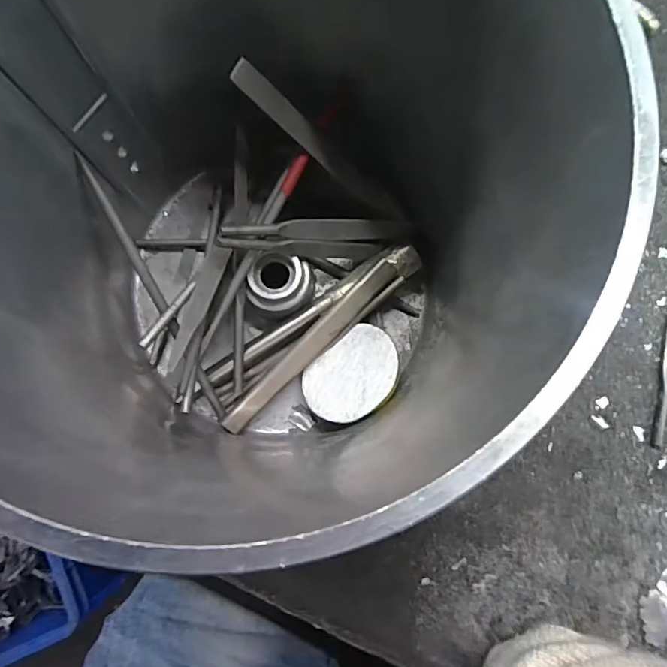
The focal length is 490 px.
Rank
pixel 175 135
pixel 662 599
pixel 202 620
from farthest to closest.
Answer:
pixel 202 620 > pixel 662 599 > pixel 175 135

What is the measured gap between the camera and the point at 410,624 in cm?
25.2

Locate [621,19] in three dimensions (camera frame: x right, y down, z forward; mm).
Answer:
(60, -66, 104)

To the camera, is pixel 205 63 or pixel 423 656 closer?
pixel 205 63

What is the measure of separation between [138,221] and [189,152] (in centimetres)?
4.4

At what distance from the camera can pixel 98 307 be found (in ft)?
0.729

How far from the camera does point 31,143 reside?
0.170 m

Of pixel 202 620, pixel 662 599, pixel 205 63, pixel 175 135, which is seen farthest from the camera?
pixel 202 620

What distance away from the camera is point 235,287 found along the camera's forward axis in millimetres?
226

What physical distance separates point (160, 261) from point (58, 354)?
0.319 ft

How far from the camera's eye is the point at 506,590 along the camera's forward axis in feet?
0.836

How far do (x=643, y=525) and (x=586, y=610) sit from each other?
53 millimetres

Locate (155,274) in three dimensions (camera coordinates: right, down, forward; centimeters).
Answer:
(-9.5, -3.1, 25.8)

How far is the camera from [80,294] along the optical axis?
208mm

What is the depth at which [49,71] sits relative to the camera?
0.531 feet

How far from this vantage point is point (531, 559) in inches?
10.15

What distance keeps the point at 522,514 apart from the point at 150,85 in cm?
27.0

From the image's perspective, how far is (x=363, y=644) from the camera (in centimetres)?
25.4

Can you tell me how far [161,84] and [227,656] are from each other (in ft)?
1.174

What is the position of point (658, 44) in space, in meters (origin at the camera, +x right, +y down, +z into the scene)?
(0.193, -0.173, 0.299)

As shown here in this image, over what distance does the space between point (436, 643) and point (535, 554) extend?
68 millimetres

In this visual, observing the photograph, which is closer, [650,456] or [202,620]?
[650,456]
